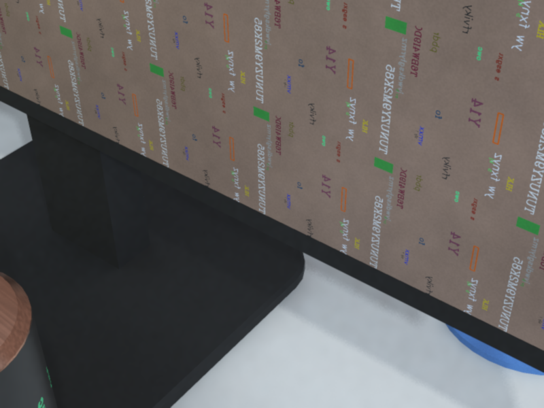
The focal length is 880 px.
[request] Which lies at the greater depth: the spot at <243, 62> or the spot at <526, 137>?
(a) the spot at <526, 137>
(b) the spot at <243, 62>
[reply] b
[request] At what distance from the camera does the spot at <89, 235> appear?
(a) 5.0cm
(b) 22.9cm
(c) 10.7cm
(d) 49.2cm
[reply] d
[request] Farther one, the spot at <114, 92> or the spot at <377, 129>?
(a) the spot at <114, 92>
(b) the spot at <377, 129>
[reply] a
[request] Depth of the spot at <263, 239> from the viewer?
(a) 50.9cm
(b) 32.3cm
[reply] a
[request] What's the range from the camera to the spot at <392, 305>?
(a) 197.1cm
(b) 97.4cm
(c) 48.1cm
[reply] c
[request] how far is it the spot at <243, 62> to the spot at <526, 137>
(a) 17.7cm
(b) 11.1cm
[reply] b
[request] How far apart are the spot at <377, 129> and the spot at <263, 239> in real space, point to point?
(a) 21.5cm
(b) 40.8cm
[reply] a
